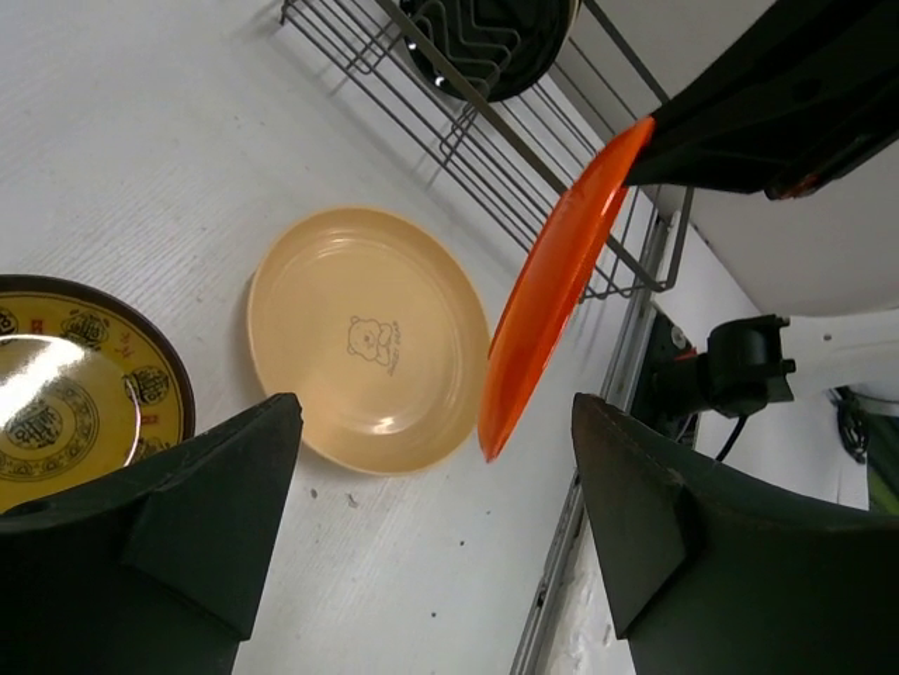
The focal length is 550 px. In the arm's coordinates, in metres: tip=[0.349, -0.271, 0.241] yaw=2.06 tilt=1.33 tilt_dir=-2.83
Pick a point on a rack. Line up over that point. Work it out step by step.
Rack: at (475, 141)
Spot straight below the gripper: (216, 490)
Offset right in the image ~ 0.176 m
Offset up in the image ~ 0.327 m
Image right, in the arm's axes = (cos(yaw), sin(yaw)) = (cos(2.06), sin(2.06)) = (-0.470, 0.883)
Image up, in the arm's axes = (-sin(yaw), cos(yaw)) = (-0.883, -0.470)
Move = offset right * image right + offset up * image up = 0.176 * (-0.470, 0.883) + 0.327 * (-0.883, -0.470) = (-0.371, 0.002) m
Target = tip + move = (0.349, -0.271) + (-0.371, 0.002) = (-0.022, -0.269) m
Length of the move = sqrt((-0.371)**2 + 0.002**2) = 0.371 m
Already lined up (within 0.02 m)? 0.371 >= 0.02, so no
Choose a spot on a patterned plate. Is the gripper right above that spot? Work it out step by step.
Patterned plate: at (94, 386)
Spot straight below the gripper: (216, 490)
Offset right in the image ~ -0.073 m
Offset up in the image ~ 0.049 m
Image right, in the arm's axes = (cos(yaw), sin(yaw)) = (cos(2.06), sin(2.06)) = (-0.470, 0.883)
Image up, in the arm's axes = (-sin(yaw), cos(yaw)) = (-0.883, -0.470)
Move = offset right * image right + offset up * image up = -0.073 * (-0.470, 0.883) + 0.049 * (-0.883, -0.470) = (-0.009, -0.087) m
Target = tip + move = (0.349, -0.271) + (-0.009, -0.087) = (0.340, -0.358) m
Length of the move = sqrt((-0.009)**2 + (-0.087)**2) = 0.087 m
Lined up (within 0.02 m)? 0.087 >= 0.02, so no
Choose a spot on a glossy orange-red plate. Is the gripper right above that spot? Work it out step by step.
Glossy orange-red plate: at (554, 277)
Spot straight below the gripper: (216, 490)
Offset right in the image ~ 0.031 m
Offset up in the image ~ 0.040 m
Image right, in the arm's axes = (cos(yaw), sin(yaw)) = (cos(2.06), sin(2.06)) = (-0.470, 0.883)
Image up, in the arm's axes = (-sin(yaw), cos(yaw)) = (-0.883, -0.470)
Move = offset right * image right + offset up * image up = 0.031 * (-0.470, 0.883) + 0.040 * (-0.883, -0.470) = (-0.050, 0.009) m
Target = tip + move = (0.349, -0.271) + (-0.050, 0.009) = (0.299, -0.262) m
Length of the move = sqrt((-0.050)**2 + 0.009**2) = 0.051 m
Lined up (within 0.02 m)? 0.051 >= 0.02, so no
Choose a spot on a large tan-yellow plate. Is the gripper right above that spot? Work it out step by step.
Large tan-yellow plate: at (367, 319)
Spot straight below the gripper: (216, 490)
Offset right in the image ~ 0.088 m
Offset up in the image ~ 0.130 m
Image right, in the arm's axes = (cos(yaw), sin(yaw)) = (cos(2.06), sin(2.06)) = (-0.470, 0.883)
Image up, in the arm's axes = (-sin(yaw), cos(yaw)) = (-0.883, -0.470)
Move = offset right * image right + offset up * image up = 0.088 * (-0.470, 0.883) + 0.130 * (-0.883, -0.470) = (-0.156, 0.017) m
Target = tip + move = (0.349, -0.271) + (-0.156, 0.017) = (0.193, -0.254) m
Length of the move = sqrt((-0.156)**2 + 0.017**2) = 0.157 m
Lined up (within 0.02 m)? 0.157 >= 0.02, so no
